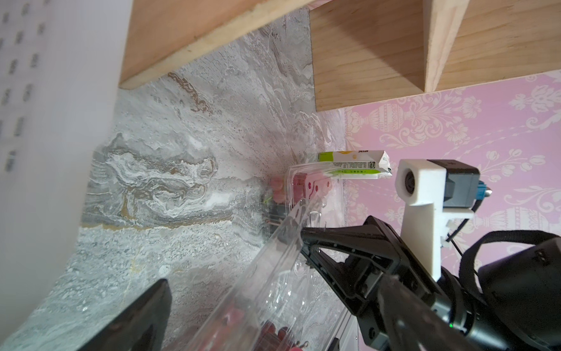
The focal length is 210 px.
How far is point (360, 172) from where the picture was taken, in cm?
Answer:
43.0 cm
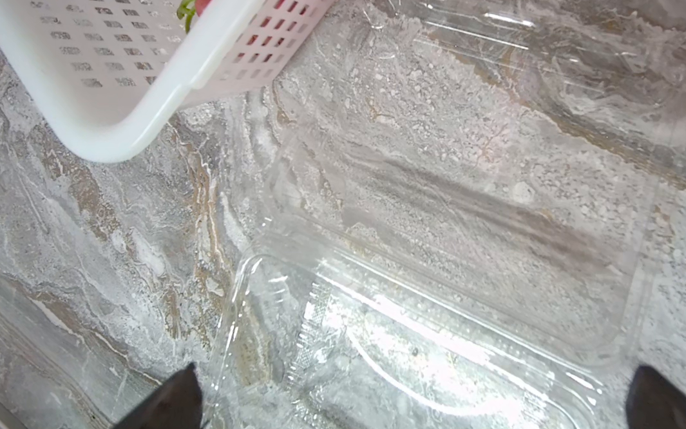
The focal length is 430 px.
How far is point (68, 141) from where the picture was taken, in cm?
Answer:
19.4 cm
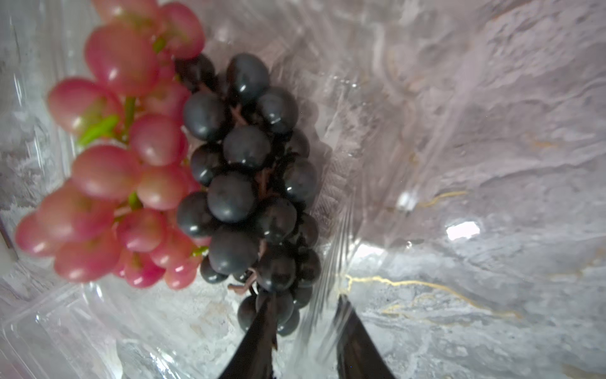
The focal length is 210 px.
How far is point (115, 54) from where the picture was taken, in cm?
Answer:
6.7 cm
